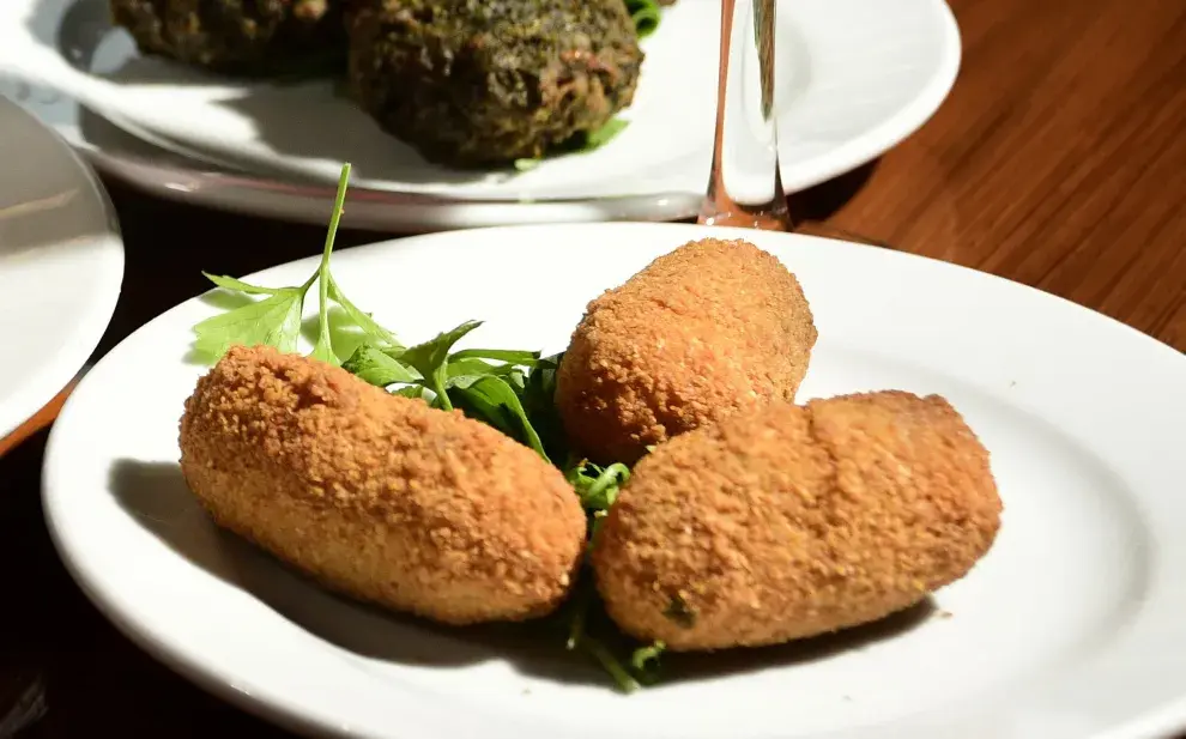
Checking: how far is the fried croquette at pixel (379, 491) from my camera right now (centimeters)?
32.9 centimeters
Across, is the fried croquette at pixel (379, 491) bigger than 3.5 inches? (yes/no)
no
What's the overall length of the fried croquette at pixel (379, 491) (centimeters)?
7.6 centimeters
